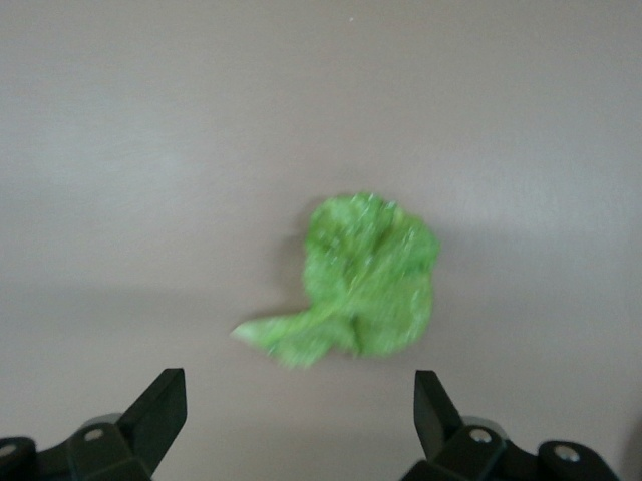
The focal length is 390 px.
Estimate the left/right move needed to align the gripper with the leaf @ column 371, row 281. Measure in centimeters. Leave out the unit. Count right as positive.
4.7

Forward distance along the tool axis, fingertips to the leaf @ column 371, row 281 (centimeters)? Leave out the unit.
14.3

